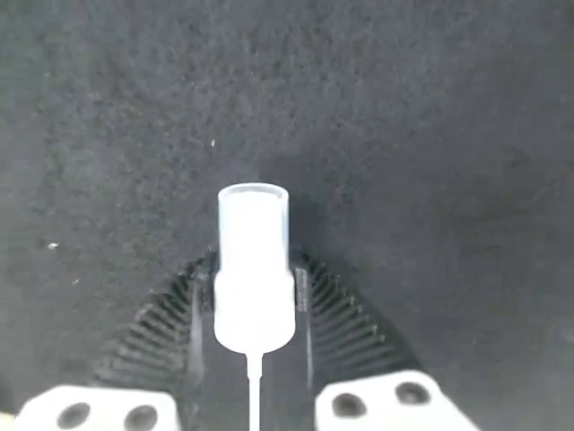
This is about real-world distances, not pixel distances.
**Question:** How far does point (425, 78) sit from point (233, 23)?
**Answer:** 5.2 centimetres

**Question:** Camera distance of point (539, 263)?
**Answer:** 13.3 centimetres

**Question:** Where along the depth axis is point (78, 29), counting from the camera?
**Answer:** 10.2 centimetres

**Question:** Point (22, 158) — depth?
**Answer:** 11.6 centimetres

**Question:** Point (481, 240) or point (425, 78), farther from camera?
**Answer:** point (481, 240)

